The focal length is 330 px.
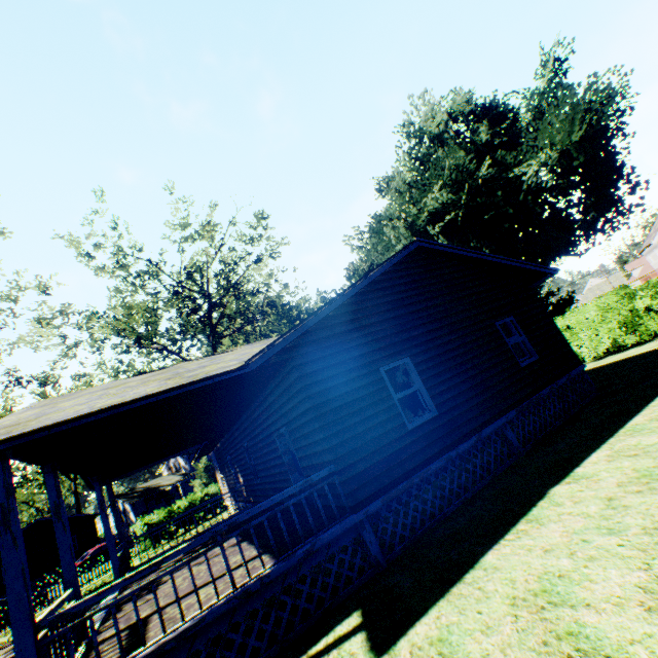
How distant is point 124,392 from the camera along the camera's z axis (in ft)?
21.5

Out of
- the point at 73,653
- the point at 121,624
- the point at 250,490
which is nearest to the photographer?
the point at 73,653

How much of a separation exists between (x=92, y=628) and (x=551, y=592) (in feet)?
19.8

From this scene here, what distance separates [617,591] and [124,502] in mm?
60682

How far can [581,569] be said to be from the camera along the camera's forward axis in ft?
13.4

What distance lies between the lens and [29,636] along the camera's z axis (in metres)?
4.25

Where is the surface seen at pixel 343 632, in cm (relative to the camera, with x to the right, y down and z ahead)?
(22, 457, 495)

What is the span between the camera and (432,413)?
8.27 metres

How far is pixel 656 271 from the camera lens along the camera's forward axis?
5231cm

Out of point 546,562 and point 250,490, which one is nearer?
point 546,562

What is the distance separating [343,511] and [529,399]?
6560 millimetres

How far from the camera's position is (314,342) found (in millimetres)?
7754

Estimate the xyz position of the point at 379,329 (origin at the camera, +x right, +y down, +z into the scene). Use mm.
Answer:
(1346, 14, 8703)

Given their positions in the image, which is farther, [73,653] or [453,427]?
[453,427]

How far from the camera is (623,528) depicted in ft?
14.5

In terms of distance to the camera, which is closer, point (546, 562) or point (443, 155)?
point (546, 562)

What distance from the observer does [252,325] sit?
32812 millimetres

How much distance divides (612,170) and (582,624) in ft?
115

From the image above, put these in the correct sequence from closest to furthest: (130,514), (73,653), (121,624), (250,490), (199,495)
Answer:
(73,653)
(121,624)
(250,490)
(199,495)
(130,514)

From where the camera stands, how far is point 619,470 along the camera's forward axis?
591 centimetres

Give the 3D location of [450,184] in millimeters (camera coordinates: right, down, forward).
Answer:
(10409, -12342, 28109)

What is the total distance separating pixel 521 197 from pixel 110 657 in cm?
3352

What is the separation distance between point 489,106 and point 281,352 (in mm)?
33644
